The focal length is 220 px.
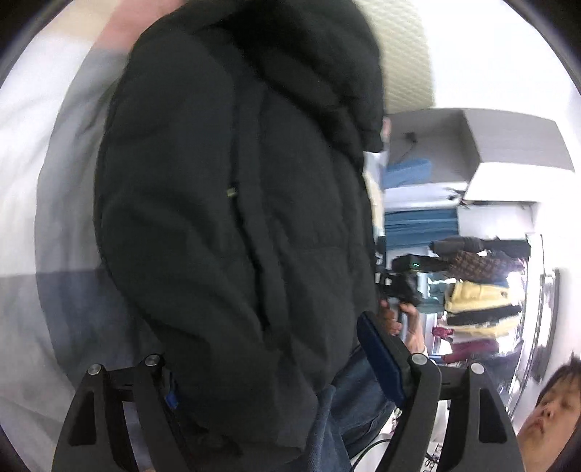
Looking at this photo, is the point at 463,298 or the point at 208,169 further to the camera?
the point at 463,298

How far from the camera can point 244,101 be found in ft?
0.480

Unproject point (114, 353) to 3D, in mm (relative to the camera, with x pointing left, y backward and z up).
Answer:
(106, -95, -60)

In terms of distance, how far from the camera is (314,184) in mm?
226

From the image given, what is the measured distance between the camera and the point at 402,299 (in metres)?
0.467

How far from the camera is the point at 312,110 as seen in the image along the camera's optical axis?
22.7 centimetres

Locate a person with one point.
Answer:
(552, 407)

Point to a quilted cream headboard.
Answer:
(407, 62)

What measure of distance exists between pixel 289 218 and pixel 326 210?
7.3 centimetres

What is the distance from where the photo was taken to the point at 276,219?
170 mm

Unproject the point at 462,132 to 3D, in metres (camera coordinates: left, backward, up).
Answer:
(-1.328, -1.124, 0.932)

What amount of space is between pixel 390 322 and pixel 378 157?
0.924m

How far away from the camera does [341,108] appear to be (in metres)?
0.234

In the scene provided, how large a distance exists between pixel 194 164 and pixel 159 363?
9.7 cm

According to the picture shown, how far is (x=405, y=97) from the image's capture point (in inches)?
39.32

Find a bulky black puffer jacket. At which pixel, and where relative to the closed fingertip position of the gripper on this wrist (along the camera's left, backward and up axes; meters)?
[232,203], offset (0.035, -0.007, 0.067)

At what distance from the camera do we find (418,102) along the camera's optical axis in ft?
3.326

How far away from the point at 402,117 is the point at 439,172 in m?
0.503

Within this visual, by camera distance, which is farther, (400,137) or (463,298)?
(400,137)

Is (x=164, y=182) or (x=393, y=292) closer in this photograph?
(x=164, y=182)
